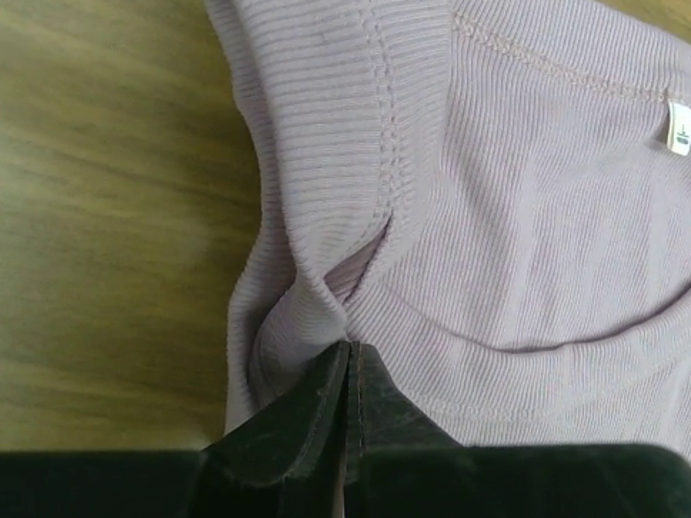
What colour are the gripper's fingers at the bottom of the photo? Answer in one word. Black
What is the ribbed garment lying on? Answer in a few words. A wood-grain surface
checking depth order, the spot at pixel (480,328) or the spot at pixel (189,447) nearer the camera? spot at pixel (189,447)
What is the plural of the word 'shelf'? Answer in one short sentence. The plural of 'shelf' is 'shelves'.
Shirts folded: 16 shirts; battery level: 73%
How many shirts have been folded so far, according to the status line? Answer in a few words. 16 shirts
Estimate how far from the lens the neckline located at (540,184) is. Use inches. 6.5
From the camera, how far is the spot at pixel (473,274), in inches? 6.4
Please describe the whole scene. A pale pinkish-lilac ribbed garment lies on a brown wood-grain surface, with part of it folded and bunched up. A small white size label is visible near the right edge. The dark fingers of a gripper reach in from the bottom and meet at the fabric.
